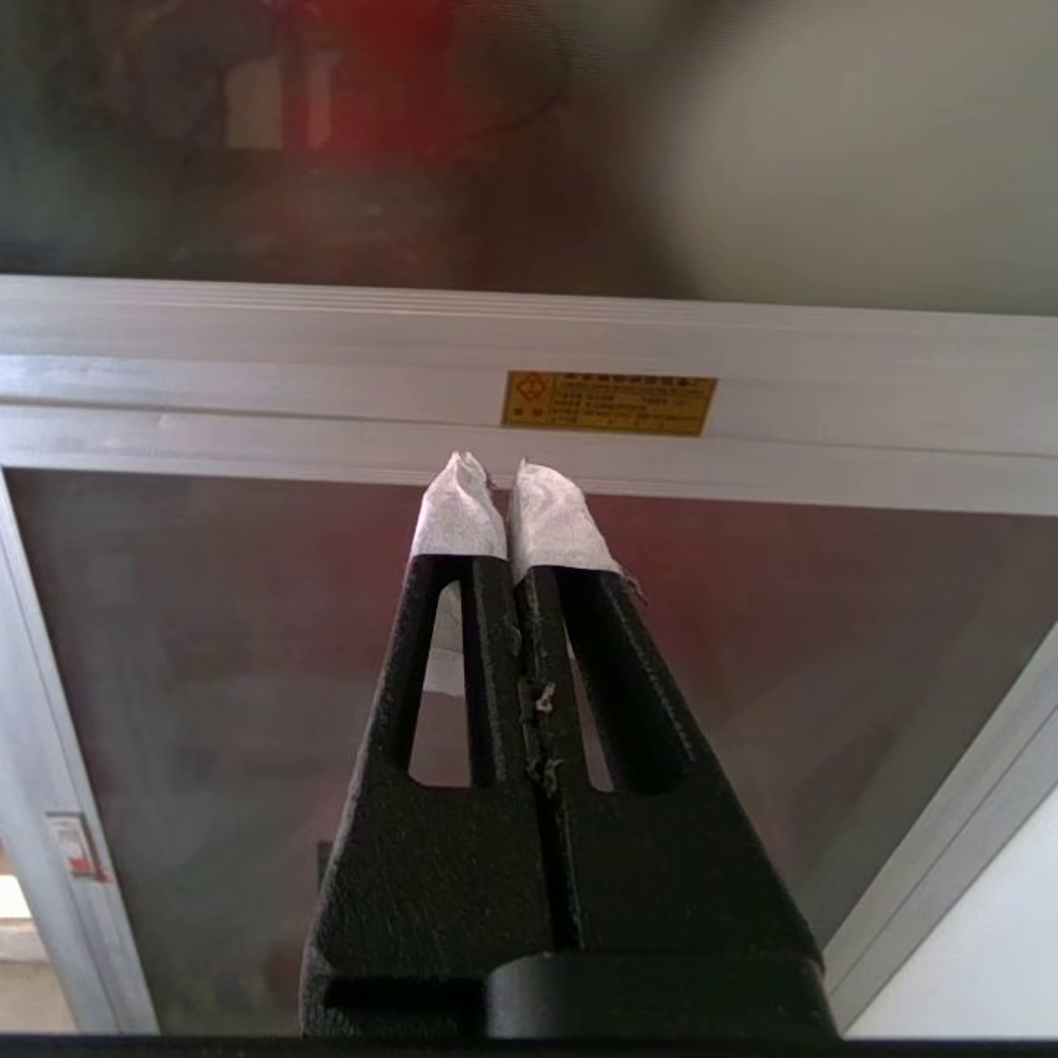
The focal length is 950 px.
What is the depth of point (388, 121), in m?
0.332
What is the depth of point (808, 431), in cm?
40.3
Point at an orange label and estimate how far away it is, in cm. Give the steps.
Pixel: (609, 401)
Edge pixels: (505, 400), (709, 407)
Size in pixels = sqrt((709 - 505)^2 + (407 - 400)^2) = 204 px
True size ≈ 8.6 cm
Distance from the camera = focal length * true size / size in pixels = 950 * 8.6 / 204 = 40.0 cm
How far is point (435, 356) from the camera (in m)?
0.382
